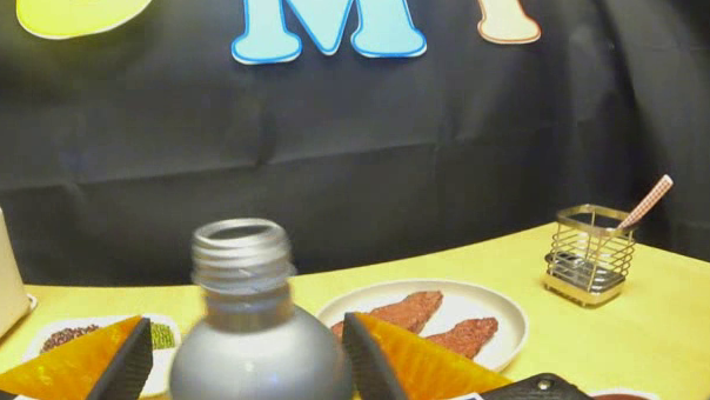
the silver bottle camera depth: 11 cm
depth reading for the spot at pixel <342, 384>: 12 cm
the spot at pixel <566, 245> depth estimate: 44 cm
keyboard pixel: not in frame
